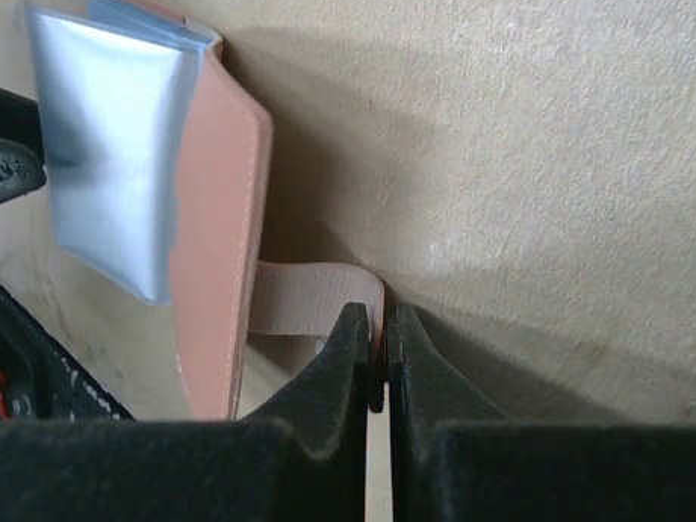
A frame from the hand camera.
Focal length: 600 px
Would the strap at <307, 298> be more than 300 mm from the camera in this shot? Nope
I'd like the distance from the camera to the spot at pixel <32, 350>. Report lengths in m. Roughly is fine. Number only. 0.38
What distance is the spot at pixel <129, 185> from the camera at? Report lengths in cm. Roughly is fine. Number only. 20
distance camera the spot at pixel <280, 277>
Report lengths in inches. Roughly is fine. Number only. 6
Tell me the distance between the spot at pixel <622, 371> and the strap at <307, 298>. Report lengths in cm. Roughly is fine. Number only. 8
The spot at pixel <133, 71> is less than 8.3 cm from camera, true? Nope
